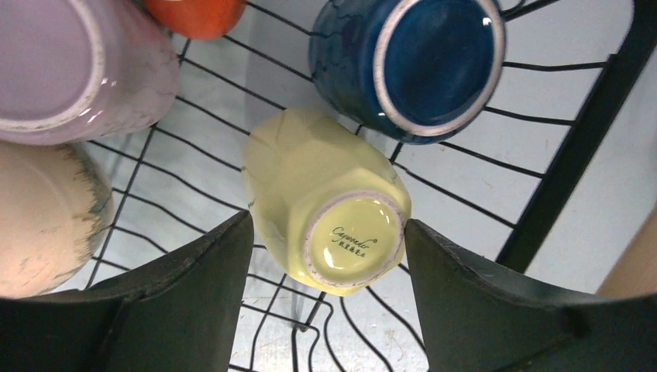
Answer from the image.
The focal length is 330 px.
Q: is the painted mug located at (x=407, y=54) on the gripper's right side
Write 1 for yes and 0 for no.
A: 1
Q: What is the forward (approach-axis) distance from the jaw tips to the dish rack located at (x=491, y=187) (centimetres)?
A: 11.4 cm
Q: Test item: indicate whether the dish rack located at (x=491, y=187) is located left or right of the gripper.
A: right
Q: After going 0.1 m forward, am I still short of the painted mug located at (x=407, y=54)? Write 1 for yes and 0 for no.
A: 0
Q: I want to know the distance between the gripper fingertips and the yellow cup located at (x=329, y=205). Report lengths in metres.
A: 0.016 m
